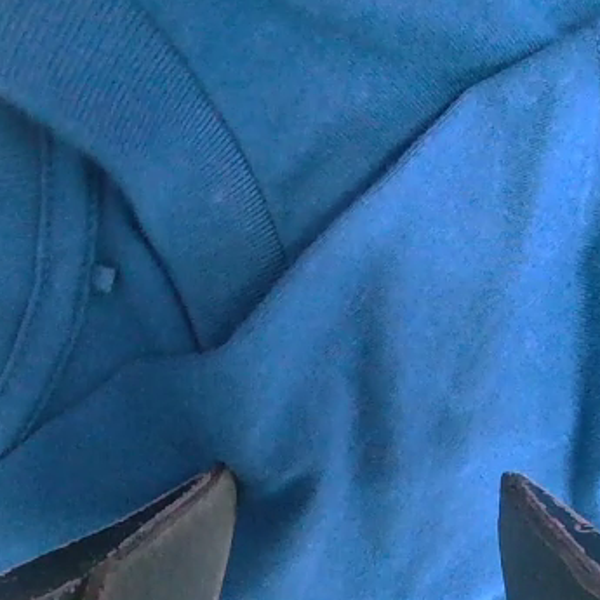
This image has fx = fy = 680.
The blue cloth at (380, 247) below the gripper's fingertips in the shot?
No.
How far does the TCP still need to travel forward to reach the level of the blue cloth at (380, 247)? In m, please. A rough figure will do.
To be level with the blue cloth at (380, 247), the gripper must still advance 0.04m.
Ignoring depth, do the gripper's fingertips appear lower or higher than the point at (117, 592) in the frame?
In the frame, the gripper's fingertips appear higher than the point at (117, 592).
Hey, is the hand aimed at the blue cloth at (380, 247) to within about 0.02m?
no
